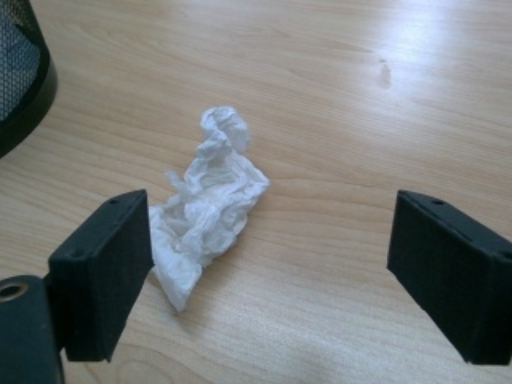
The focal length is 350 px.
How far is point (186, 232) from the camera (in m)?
0.162
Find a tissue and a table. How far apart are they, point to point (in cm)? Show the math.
Tissue: pixel (210, 196), depth ≈ 17.5 cm
Table: pixel (396, 96), depth ≈ 24.8 cm
Offset across the image ≈ 14.5 cm
Depth offset = 24.8 − 17.5 = 7.3 cm
Distance = √(offset across the image² + depth offset²) = √(14.5² + 7.3²) = 16.2 cm
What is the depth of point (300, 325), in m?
0.151
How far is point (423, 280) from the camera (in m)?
0.086
